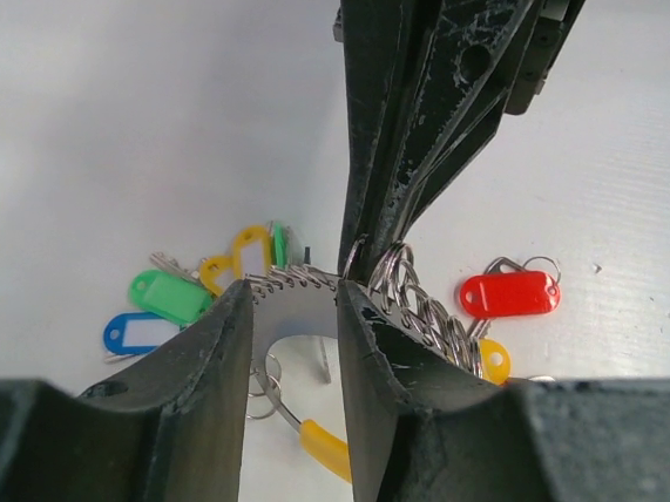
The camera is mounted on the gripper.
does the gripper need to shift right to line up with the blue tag no
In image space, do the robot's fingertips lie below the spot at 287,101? yes
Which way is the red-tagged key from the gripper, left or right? right
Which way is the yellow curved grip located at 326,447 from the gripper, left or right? right
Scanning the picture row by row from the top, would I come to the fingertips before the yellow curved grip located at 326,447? yes
